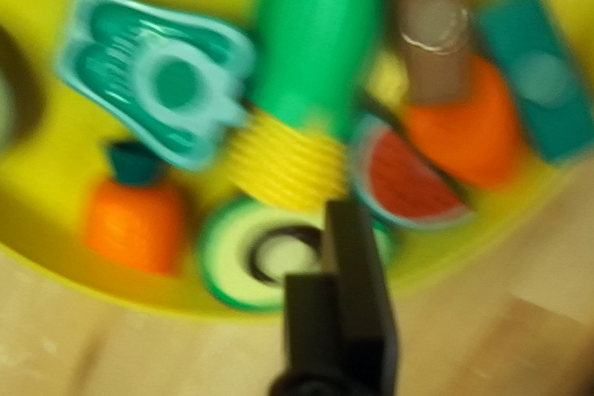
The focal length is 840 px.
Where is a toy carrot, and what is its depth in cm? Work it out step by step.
Location: (135, 226)
Edges: (124, 264), (159, 159)
Apparent size = √((159 - 124)² + (264 - 159)²) = 111 px
Real size ≈ 3.6 cm
Depth = focal length · real size / apparent size = 840 · 3.6 / 111 = 27.2 cm
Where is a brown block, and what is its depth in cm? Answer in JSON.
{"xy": [433, 15], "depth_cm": 24.3}
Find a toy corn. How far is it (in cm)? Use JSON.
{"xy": [315, 24], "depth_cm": 24.0}
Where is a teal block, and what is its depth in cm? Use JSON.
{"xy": [543, 79], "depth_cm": 25.6}
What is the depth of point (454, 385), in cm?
36.3
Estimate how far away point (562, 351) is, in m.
0.356
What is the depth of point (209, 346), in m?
0.343
